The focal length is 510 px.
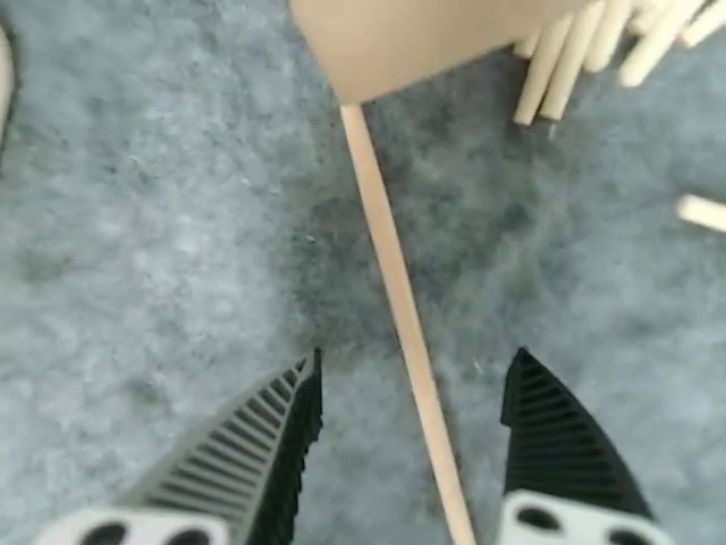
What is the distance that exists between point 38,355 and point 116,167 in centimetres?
5.3

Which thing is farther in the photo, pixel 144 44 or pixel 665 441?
pixel 665 441

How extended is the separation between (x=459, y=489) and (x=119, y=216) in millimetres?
113

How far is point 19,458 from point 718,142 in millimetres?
188

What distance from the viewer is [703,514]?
14.7cm

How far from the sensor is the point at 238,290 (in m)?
0.121

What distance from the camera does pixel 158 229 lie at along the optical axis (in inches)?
4.57

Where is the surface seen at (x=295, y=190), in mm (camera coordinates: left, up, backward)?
(12, 17, -111)

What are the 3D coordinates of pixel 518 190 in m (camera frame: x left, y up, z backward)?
(-0.038, 0.017, -0.116)

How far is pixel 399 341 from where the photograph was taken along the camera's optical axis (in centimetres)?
12.7

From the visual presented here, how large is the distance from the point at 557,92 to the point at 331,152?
48mm

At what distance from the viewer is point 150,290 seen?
12.1cm

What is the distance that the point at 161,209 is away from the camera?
0.375ft

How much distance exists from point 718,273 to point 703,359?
0.023 metres

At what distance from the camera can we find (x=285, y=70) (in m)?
0.103

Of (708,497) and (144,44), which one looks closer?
(144,44)

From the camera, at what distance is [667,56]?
0.350 feet

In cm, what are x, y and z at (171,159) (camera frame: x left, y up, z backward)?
(3.8, 2.3, -11.0)

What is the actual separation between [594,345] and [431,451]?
5.0cm

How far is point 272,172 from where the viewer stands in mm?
110
